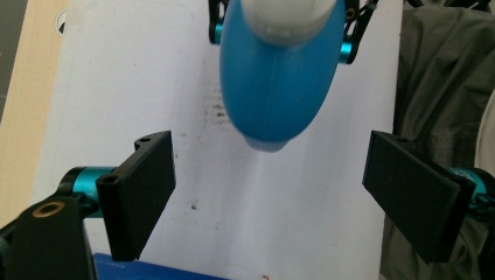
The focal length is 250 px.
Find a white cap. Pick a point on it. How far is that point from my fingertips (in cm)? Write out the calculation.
Where the fingertips would meet: pixel (269, 156), depth ≈ 11.4 cm
White cap: pixel (286, 21), depth ≈ 7.8 cm
Ahead = object depth - fingertip depth = 7.8 - 11.4 = -3.6 cm
Right of the fingertips ≈ 0.2 cm
Down from the fingertips ≈ -4.4 cm
Straight-line distance = √(ahead² + right² + down²) = √((-3.6)² + 0.2² + (-4.4)²) = 5.7 cm
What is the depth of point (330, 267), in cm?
33.6
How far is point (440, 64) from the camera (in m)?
0.374
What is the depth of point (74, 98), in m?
0.382
